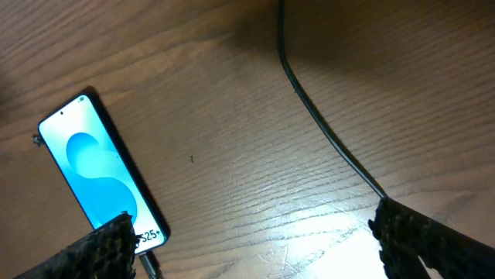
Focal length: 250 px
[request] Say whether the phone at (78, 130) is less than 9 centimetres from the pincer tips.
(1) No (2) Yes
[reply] 1
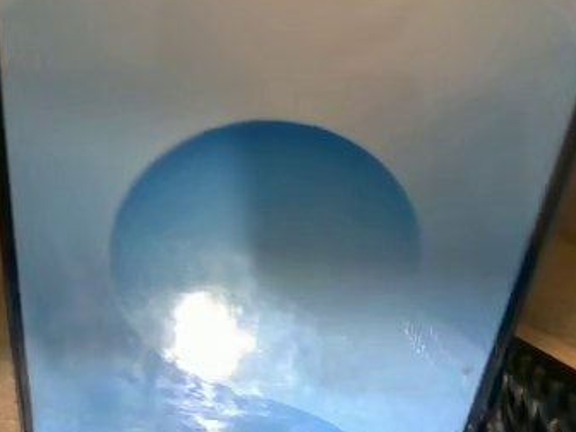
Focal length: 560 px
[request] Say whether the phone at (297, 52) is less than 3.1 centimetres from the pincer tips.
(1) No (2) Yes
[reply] 1
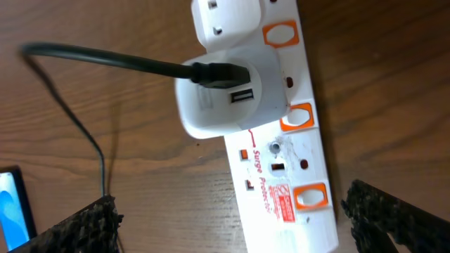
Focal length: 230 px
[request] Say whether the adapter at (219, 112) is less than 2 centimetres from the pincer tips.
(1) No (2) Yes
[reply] 1
